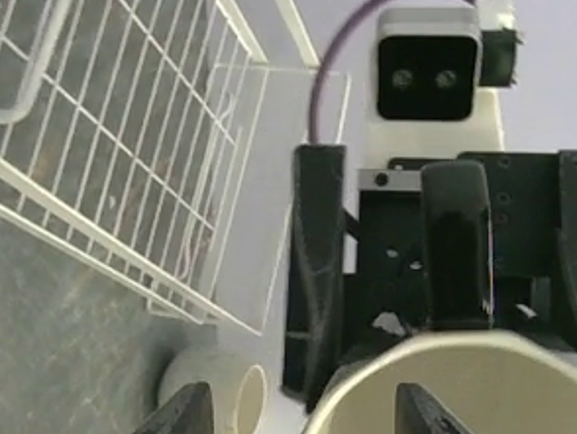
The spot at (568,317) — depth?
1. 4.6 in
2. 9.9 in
2. 9.9 in

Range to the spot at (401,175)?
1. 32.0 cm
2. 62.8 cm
1. 32.0 cm

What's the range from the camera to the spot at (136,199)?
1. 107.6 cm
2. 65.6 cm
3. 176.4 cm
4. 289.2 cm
2. 65.6 cm

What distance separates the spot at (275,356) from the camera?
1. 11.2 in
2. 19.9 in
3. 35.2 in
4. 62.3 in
3. 35.2 in

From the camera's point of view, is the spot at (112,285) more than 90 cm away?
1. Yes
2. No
2. No

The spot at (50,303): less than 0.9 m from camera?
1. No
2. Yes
2. Yes

